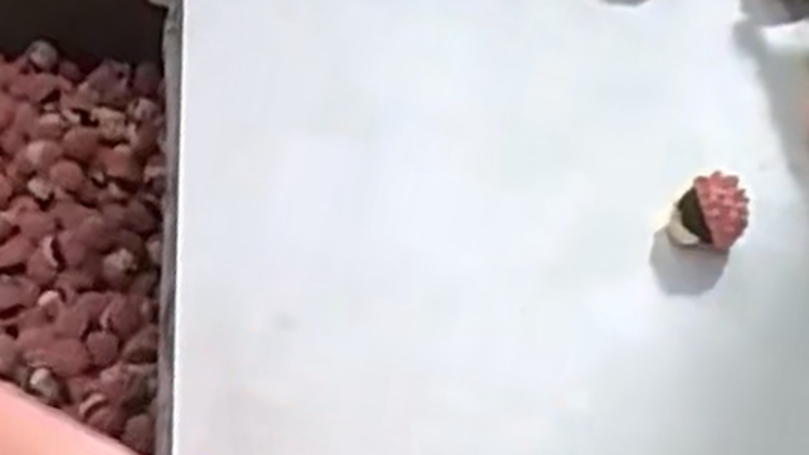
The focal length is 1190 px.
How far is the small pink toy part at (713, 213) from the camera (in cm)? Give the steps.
Edges: (715, 171), (715, 255)
Physical span ≈ 2.3 cm
Span in pixels = 255 - 171 = 84 px
Depth = focal length × physical span / span in pixels = 1190 × 2.3 / 84 = 32.6 cm
